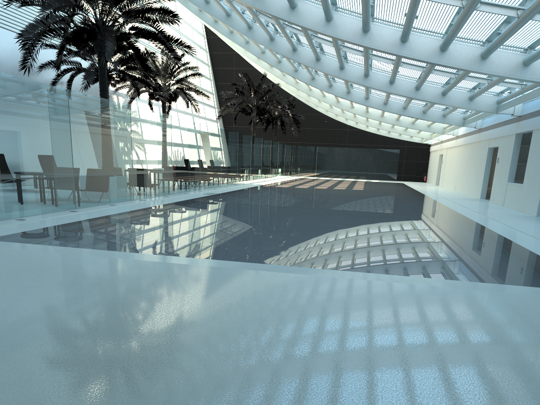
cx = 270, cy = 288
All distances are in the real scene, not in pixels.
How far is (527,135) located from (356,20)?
10.6 metres

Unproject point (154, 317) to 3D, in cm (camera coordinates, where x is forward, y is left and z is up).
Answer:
(387, 97, -25)

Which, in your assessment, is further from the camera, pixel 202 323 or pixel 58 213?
pixel 58 213

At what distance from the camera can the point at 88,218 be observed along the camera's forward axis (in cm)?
985

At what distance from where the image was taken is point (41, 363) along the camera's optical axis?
9.67 feet

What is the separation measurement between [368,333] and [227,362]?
1.27 meters

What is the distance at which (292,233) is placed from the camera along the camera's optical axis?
9.00m

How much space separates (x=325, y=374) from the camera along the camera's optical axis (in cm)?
296

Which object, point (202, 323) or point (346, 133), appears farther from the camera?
point (346, 133)

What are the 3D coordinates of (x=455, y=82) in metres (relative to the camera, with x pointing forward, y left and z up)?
(14.16, -5.71, 6.35)

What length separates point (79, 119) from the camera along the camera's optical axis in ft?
35.2

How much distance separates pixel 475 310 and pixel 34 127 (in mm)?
9032

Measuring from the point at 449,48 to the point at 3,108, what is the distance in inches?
387

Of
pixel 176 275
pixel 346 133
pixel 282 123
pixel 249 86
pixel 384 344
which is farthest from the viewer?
pixel 346 133

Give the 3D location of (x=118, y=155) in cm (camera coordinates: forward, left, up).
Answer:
(1254, 413, 362)

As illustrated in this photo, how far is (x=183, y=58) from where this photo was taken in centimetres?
3522

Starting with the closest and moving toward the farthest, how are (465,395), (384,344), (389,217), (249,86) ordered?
(465,395)
(384,344)
(389,217)
(249,86)

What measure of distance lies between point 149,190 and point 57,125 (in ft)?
15.2

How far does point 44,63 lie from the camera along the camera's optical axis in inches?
709

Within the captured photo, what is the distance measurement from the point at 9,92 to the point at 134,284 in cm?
626

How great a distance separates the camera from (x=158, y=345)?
130 inches

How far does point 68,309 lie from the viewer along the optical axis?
13.0ft

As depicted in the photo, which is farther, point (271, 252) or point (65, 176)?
point (65, 176)
